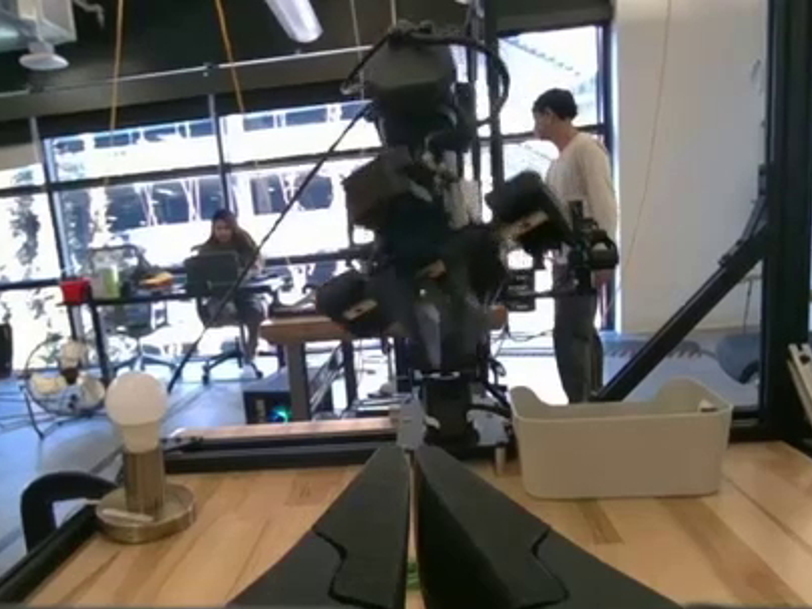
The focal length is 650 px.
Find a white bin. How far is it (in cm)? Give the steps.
Pixel: (603, 449)
Endpoints: (518, 441), (729, 436)
Span in pixels = √((729 - 518)² + (441 - 436)²) = 211 px
True span ≈ 18.6 cm
Distance from the camera = focal length × true span / span in pixels = 650 × 18.6 / 211 = 57.3 cm
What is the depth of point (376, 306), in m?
0.507
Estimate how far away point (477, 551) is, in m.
0.070
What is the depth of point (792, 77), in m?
0.636
